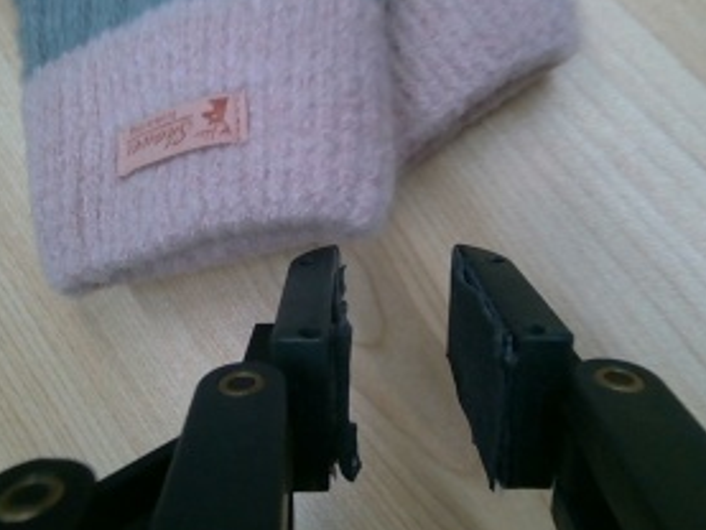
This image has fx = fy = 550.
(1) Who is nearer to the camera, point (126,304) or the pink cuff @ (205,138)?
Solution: the pink cuff @ (205,138)
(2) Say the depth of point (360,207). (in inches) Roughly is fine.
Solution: 4 inches
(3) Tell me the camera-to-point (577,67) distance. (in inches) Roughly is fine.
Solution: 5 inches
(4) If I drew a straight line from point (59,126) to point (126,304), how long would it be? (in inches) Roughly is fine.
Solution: 2 inches
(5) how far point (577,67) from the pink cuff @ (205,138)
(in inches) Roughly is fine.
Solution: 4 inches
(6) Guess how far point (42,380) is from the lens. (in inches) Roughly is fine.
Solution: 5 inches
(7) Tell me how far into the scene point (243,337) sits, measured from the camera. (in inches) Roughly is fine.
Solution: 5 inches
